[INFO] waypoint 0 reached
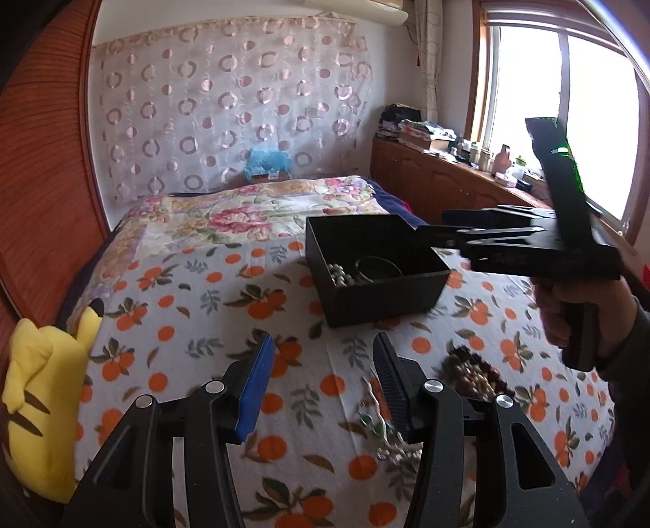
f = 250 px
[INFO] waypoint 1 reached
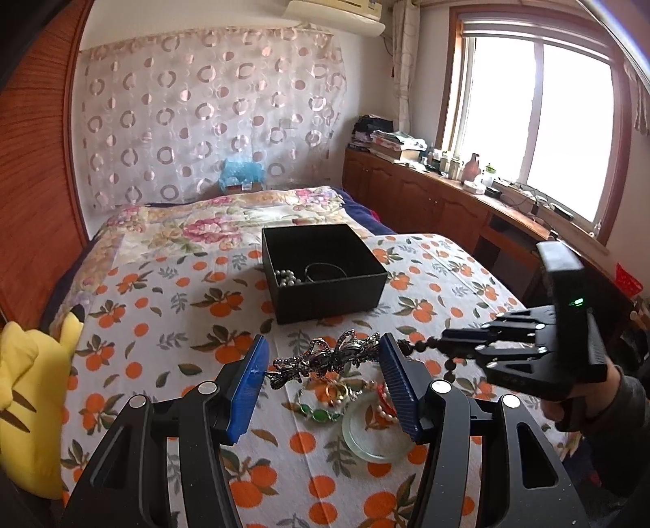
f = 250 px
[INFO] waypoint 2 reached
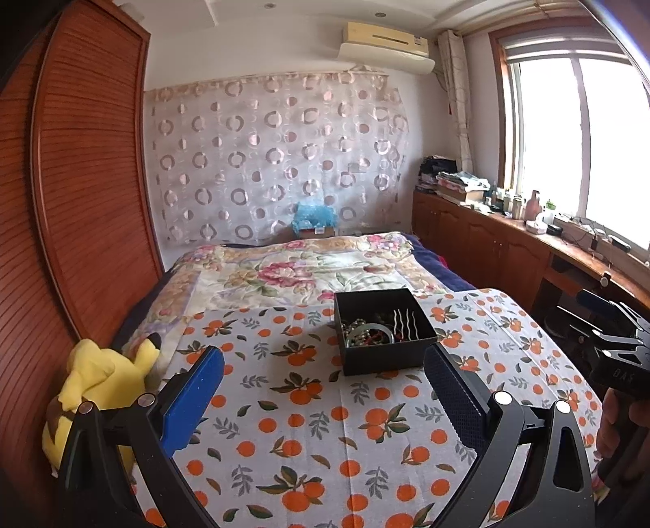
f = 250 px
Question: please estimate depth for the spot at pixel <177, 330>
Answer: 0.716 m

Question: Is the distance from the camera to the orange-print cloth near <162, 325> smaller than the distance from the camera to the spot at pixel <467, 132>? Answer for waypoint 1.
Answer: Yes

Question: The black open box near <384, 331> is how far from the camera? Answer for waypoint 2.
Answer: 0.349 m

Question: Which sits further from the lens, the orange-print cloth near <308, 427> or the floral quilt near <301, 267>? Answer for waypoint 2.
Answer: The floral quilt

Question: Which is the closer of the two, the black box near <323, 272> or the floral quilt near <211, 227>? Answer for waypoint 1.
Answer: The black box

